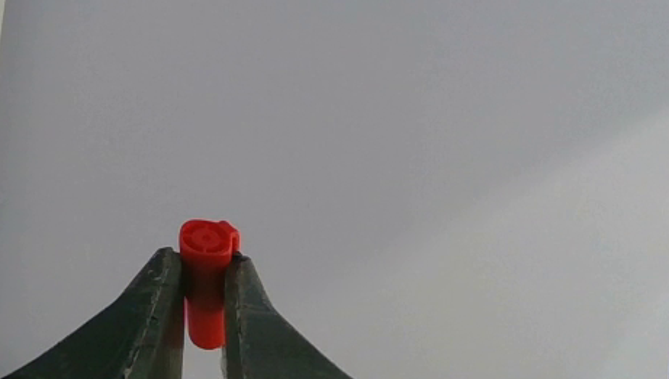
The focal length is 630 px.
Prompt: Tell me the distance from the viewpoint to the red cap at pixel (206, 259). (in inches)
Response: About 5.2 inches.

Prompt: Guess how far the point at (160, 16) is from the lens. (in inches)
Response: About 31.0 inches.

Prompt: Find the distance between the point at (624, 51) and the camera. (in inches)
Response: About 35.8 inches.

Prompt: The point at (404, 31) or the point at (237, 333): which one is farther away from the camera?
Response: The point at (404, 31).

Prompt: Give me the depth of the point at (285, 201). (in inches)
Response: About 31.5 inches.

